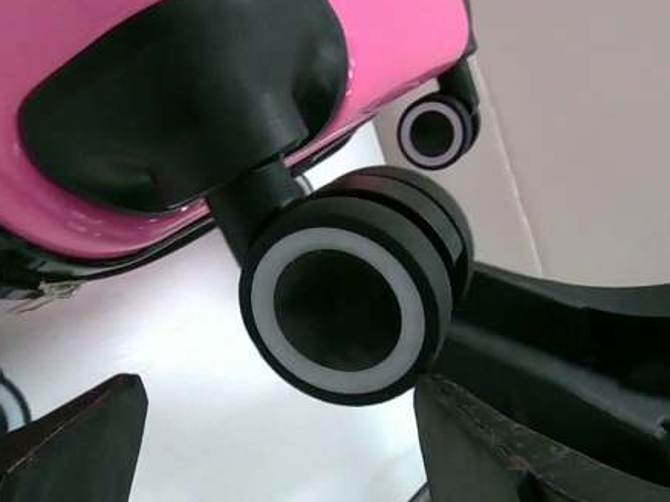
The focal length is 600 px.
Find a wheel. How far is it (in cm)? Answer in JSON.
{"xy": [343, 303], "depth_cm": 14.9}
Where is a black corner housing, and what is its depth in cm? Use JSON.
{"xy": [182, 89], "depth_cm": 14.3}
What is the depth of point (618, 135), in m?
0.70
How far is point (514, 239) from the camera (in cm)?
78.0
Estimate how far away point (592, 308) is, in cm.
19.7
